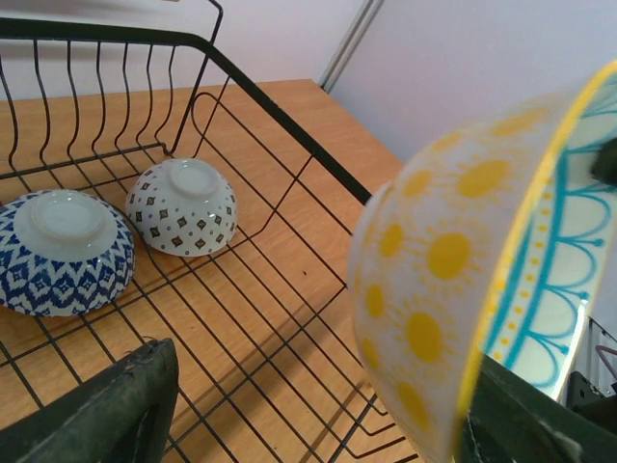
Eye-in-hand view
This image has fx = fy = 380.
In which direction, left or right, would the blue-patterned bowl at (67, 248) travel across the frame if it were brought toward the middle?
A) right
B) left
A
To push the sun-patterned bowl at (478, 253) off the farther of the photo's left and right edges, which side of it do I poke, left or right?
A) left
B) right
B
